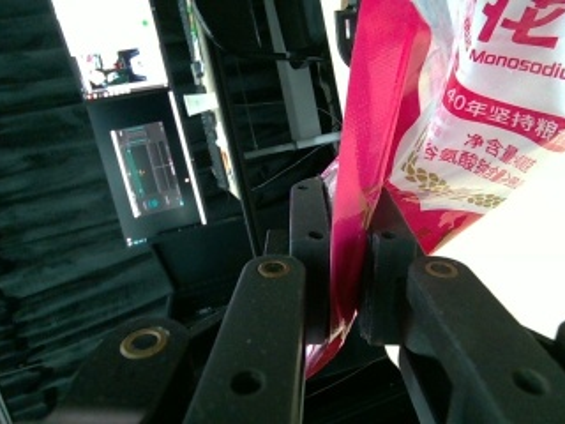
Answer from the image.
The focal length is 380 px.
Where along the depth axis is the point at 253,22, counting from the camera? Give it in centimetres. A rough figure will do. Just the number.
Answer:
120
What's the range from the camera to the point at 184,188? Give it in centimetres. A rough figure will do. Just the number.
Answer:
167
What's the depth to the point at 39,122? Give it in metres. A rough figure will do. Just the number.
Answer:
1.87
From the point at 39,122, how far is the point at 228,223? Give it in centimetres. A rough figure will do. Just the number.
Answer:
103
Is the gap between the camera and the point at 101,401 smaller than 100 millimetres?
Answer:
yes
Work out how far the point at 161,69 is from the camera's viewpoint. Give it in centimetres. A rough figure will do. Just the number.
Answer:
160
